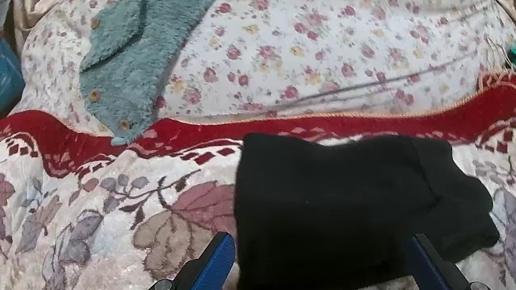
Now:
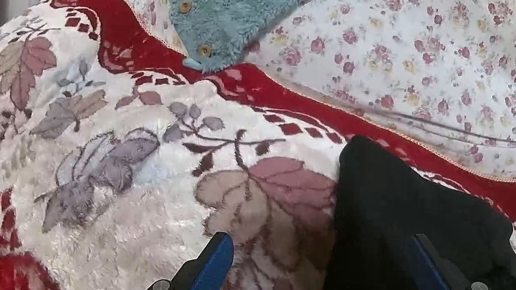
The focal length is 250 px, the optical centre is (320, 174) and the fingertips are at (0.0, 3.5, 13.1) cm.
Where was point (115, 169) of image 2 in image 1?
[74, 248]
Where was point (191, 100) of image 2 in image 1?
[117, 172]
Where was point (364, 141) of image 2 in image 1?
[255, 139]
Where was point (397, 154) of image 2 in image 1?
[312, 134]
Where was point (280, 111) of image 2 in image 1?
[195, 147]
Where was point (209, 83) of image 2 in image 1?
[129, 151]
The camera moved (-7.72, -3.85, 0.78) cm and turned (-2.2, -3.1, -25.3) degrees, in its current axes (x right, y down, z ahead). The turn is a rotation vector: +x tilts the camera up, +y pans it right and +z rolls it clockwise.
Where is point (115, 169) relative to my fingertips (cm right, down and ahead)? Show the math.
Same point in image 1: (74, 248)
Lens distortion: too large to triangulate
Depth ≈ 16.5 cm
Right of the camera ≈ -18.0 cm
Down from the camera ≈ -0.4 cm
From the fingertips = (right, down, depth) - fingertips = (-18.0, -0.4, 16.5) - (0.0, 3.5, 13.1) = (-18.0, -3.9, 3.4) cm
Between the fingers? no
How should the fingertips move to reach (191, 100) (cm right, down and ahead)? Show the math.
Same point in image 1: (117, 172)
Lens distortion: too large to triangulate
Depth ≈ 25.8 cm
Right of the camera ≈ -15.2 cm
Down from the camera ≈ -8.7 cm
From the fingertips = (right, down, depth) - fingertips = (-15.2, -8.7, 25.8) - (0.0, 3.5, 13.1) = (-15.2, -12.2, 12.7) cm
Between the fingers? no
